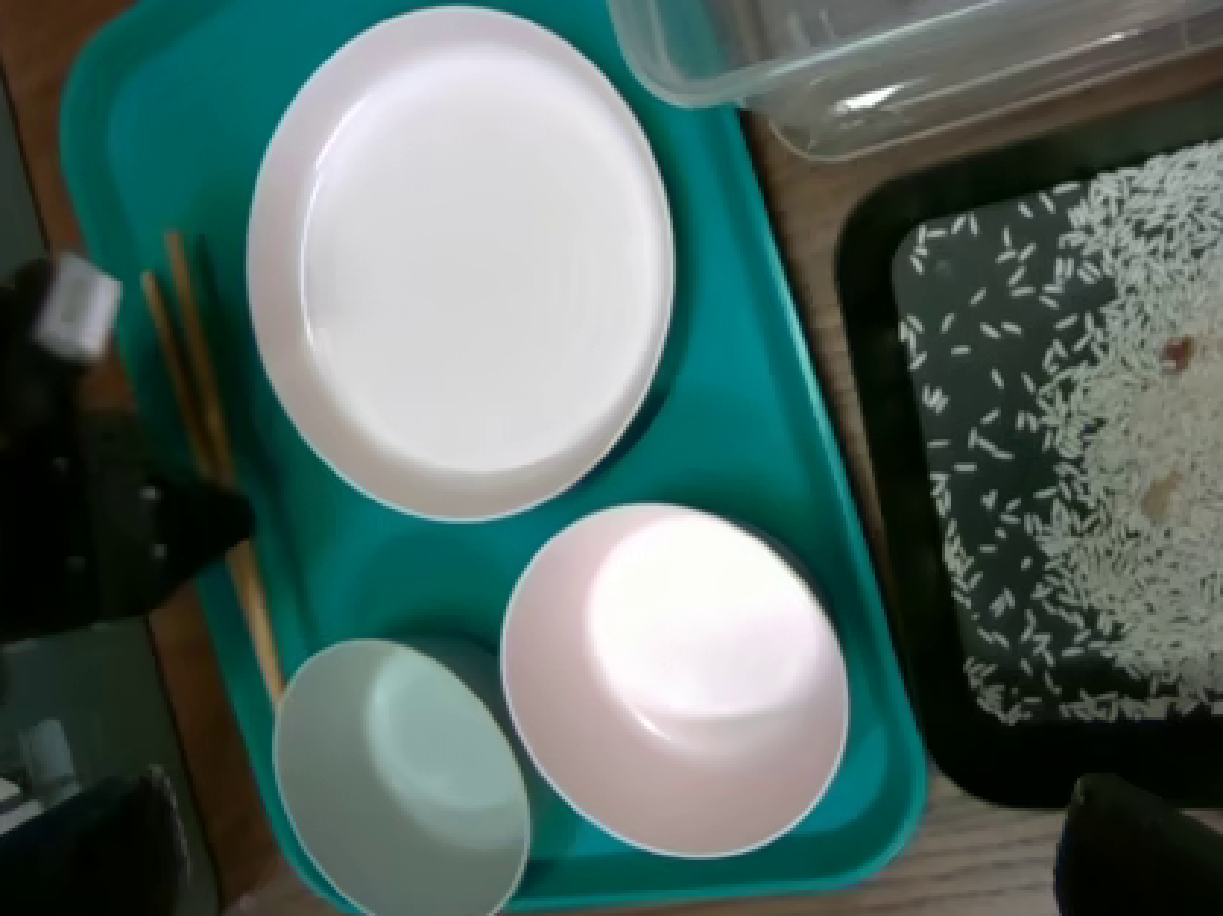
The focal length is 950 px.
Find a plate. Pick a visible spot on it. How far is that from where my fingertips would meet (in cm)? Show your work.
Where the fingertips would meet: at (612, 824), depth: about 9.5 cm
Plate: at (457, 229), depth: about 36.3 cm
Forward = object depth - fingertip depth = 36.3 - 9.5 = 26.8 cm
Right of the fingertips: about -6.0 cm
Down from the fingertips: about -12.9 cm
Distance = sqrt(forward^2 + right^2 + down^2) = sqrt(26.8^2 + (-6.0)^2 + (-12.9)^2) = 30.3 cm
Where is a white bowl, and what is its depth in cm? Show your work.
Pixel: (671, 659)
Opposite edges: (674, 507), (674, 856)
Apparent size = 856 - 507 = 349 px
Actual size: about 12.5 cm
Depth = focal length * actual size / apparent size = 950 * 12.5 / 349 = 34.0 cm
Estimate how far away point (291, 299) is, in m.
0.390
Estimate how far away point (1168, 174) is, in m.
0.268
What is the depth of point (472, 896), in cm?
38.3
